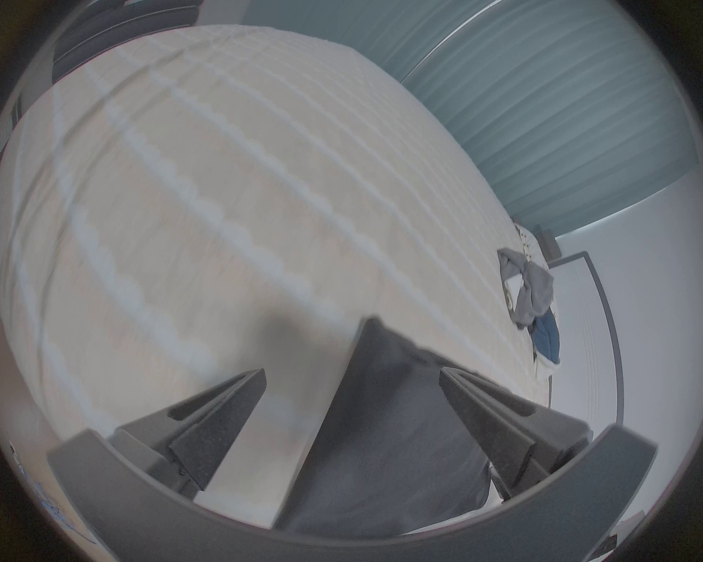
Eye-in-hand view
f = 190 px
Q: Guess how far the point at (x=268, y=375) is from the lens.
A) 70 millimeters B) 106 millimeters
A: B) 106 millimeters
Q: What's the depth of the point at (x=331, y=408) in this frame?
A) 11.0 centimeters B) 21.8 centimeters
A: A) 11.0 centimeters
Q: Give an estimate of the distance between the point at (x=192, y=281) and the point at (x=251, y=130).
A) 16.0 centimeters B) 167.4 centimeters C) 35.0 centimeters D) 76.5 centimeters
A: A) 16.0 centimeters
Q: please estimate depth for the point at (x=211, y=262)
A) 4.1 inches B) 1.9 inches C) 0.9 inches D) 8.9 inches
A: A) 4.1 inches
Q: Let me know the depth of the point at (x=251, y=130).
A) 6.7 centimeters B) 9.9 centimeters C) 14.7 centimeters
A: C) 14.7 centimeters
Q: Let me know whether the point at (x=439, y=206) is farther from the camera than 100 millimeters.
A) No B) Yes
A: B) Yes
